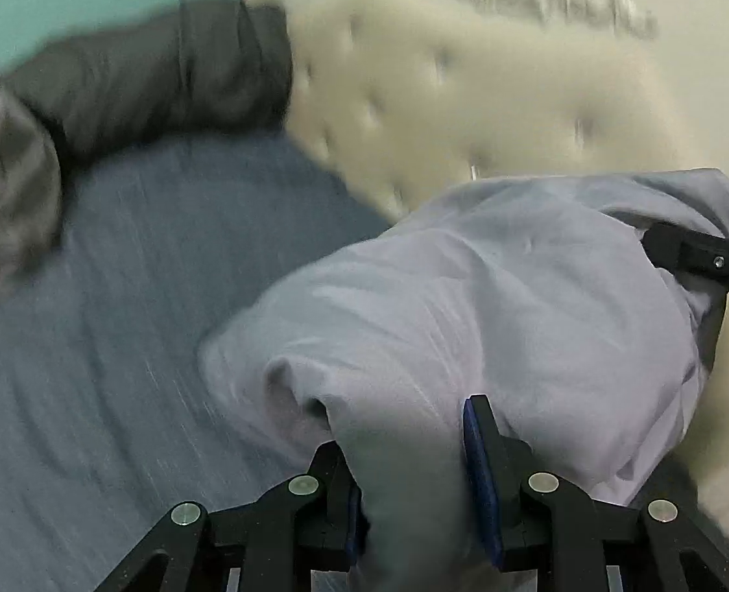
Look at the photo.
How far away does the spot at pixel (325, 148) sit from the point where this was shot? 639mm
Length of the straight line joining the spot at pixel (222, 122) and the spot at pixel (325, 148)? 209mm
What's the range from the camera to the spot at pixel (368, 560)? 81mm
